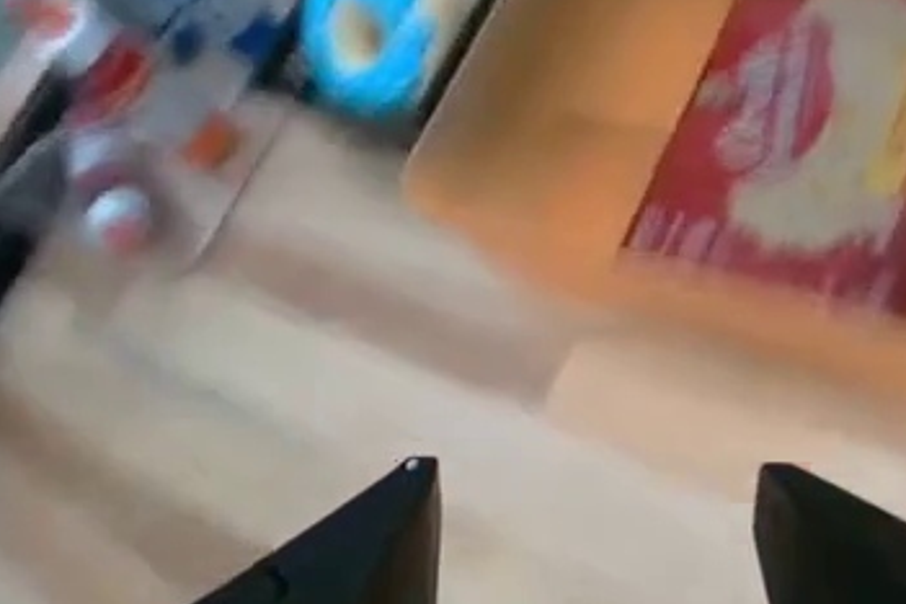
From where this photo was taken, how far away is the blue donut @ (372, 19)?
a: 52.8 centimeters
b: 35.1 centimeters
b
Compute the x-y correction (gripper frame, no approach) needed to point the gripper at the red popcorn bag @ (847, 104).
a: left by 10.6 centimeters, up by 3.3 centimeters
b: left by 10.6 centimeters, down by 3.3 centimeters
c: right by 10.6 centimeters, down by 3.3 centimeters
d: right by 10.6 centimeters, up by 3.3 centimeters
d
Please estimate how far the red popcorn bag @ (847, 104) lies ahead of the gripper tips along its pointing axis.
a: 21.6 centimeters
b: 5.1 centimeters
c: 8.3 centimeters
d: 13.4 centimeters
a
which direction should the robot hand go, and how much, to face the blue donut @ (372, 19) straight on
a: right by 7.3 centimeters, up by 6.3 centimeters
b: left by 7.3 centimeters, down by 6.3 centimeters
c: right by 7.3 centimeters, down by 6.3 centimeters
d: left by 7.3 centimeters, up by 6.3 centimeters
d
